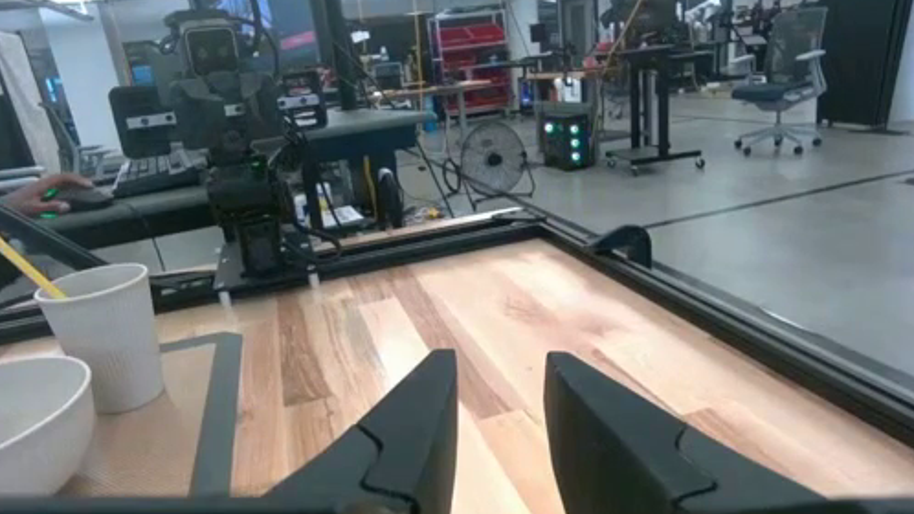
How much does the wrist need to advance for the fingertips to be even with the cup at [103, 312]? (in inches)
12.8in.
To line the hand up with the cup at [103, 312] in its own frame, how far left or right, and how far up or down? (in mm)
278mm to the left, 134mm down.
